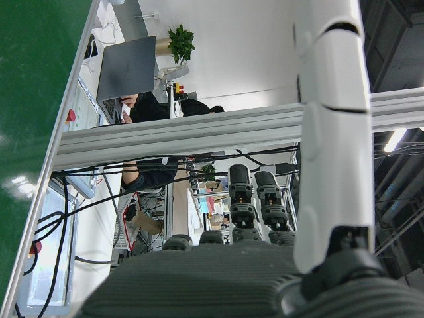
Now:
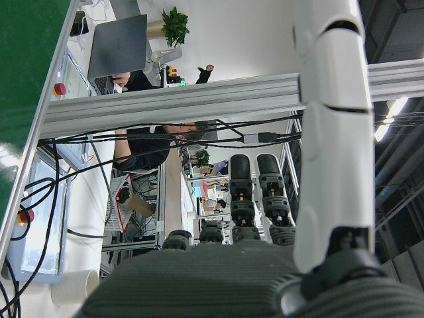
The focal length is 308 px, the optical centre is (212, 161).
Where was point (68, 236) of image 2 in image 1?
[76, 264]
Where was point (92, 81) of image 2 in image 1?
[101, 103]
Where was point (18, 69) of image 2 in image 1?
[29, 111]
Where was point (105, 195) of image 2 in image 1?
[112, 216]
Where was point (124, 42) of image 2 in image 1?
[132, 63]
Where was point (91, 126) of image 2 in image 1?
[101, 158]
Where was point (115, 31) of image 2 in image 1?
[124, 53]
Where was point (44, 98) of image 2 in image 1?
[54, 138]
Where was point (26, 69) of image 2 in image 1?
[37, 111]
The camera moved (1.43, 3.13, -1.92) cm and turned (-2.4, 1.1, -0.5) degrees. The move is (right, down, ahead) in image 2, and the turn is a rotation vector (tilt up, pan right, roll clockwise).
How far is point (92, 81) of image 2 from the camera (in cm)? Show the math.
In image 1: (101, 103)
Lens distortion: small
Without the rotation = (101, 103) rotated by (2.4, -1.1, 0.5) degrees = (94, 88)
Shift in y = 88 − 81 = 7 px, too small to triangulate
Depth by eye ≈ 114.7 cm
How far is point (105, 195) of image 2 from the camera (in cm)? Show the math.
In image 1: (112, 216)
Lens distortion: small
Without the rotation = (112, 216) rotated by (2.4, -1.1, 0.5) degrees = (106, 202)
Shift in y = 202 − 195 = 7 px, too small to triangulate
Depth by eye ≈ 121.1 cm
